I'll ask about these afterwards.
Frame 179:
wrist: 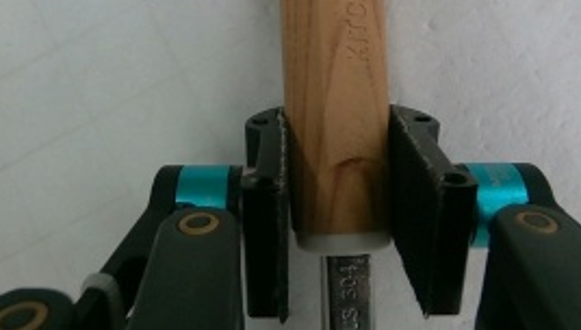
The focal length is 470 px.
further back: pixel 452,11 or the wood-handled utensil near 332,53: pixel 452,11
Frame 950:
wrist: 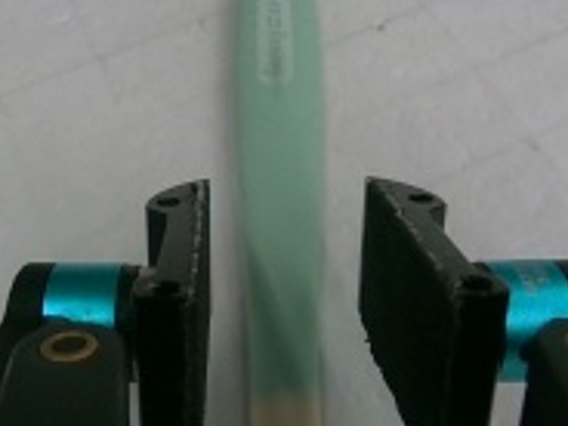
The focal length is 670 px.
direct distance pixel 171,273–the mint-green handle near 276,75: 6.3 centimeters
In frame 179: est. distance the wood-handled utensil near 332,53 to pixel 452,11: 4.4 centimeters
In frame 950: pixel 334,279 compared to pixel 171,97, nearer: pixel 334,279
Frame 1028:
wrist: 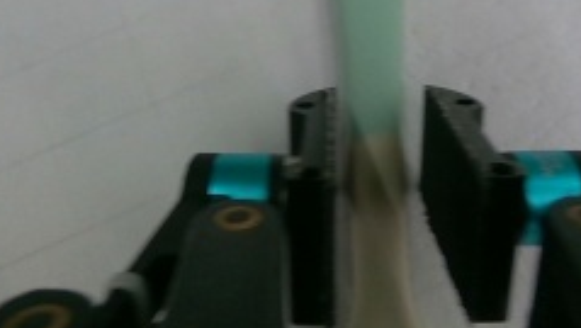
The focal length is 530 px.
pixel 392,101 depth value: 9.9 centimeters
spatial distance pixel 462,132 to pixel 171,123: 6.4 centimeters
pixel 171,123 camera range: 11.6 centimeters
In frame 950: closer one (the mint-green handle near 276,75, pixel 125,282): pixel 125,282
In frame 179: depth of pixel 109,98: 11.1 centimeters
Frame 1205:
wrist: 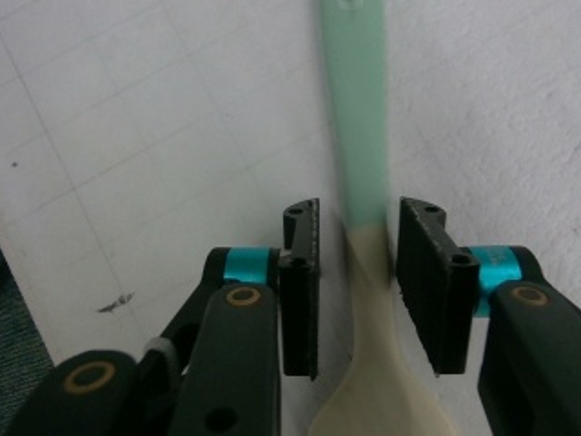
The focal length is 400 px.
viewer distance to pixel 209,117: 11.7 centimeters
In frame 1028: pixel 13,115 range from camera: 11.9 centimeters
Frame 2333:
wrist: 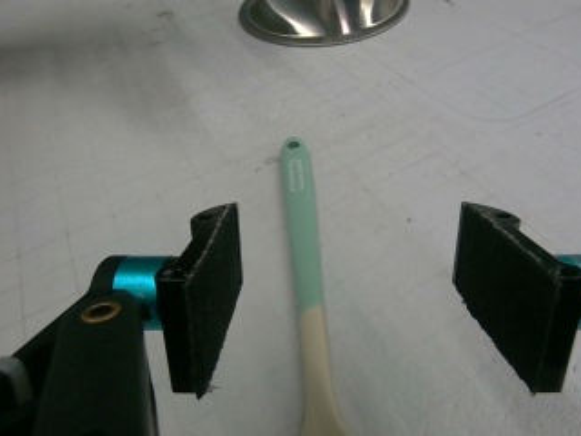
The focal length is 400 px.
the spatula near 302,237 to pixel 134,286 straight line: 11.4 centimeters
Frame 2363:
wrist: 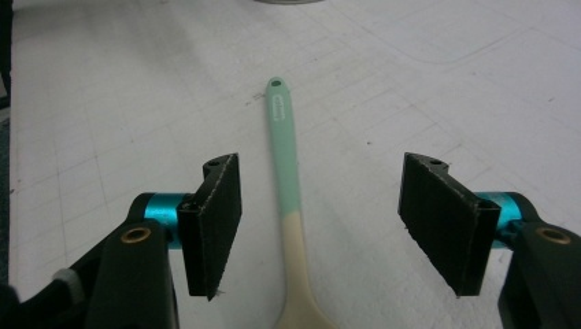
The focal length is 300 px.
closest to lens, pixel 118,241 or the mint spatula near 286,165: pixel 118,241
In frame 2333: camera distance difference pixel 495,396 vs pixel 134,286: 5.7 centimeters
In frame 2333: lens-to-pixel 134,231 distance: 20.2 centimeters
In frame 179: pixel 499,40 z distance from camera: 10.9 centimeters
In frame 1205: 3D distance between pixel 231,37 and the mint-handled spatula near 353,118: 4.4 centimeters
